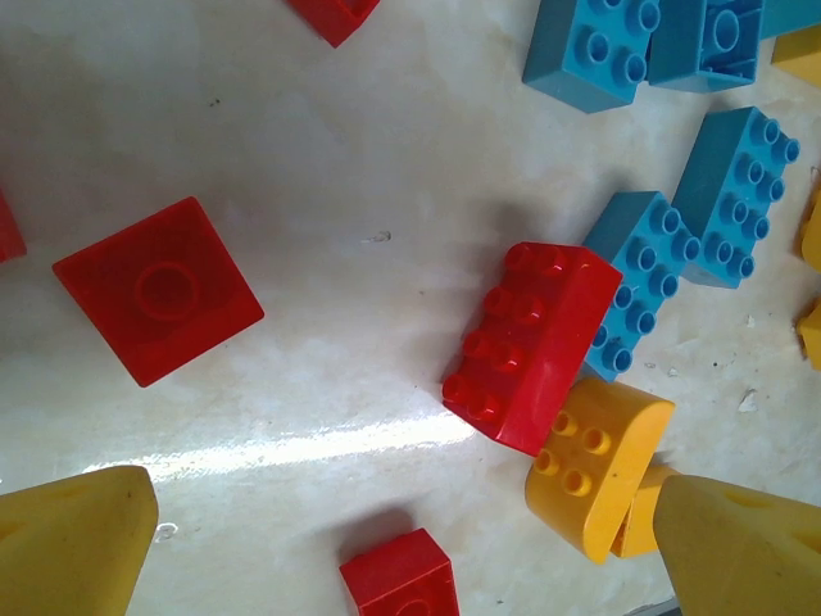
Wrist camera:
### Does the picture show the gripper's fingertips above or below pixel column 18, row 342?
In the picture, the gripper's fingertips are below pixel column 18, row 342.

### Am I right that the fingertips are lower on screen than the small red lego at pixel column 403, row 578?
Nope.

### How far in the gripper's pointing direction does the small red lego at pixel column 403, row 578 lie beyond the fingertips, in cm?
It's 3.4 cm.

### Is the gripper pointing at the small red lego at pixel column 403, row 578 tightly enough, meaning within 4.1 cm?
nope

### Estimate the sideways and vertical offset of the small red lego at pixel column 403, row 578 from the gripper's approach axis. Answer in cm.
You'd move 0.1 cm to the left and 7.0 cm down.

